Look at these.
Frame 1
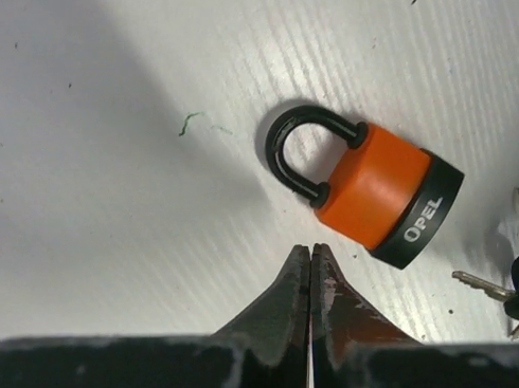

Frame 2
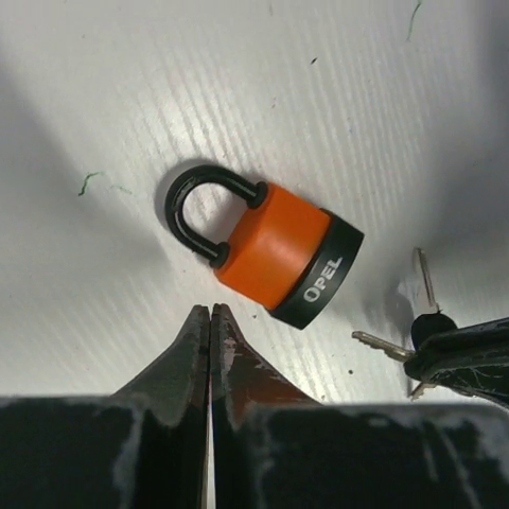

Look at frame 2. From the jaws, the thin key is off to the right as seen in the photo.
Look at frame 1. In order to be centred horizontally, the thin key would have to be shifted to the left.
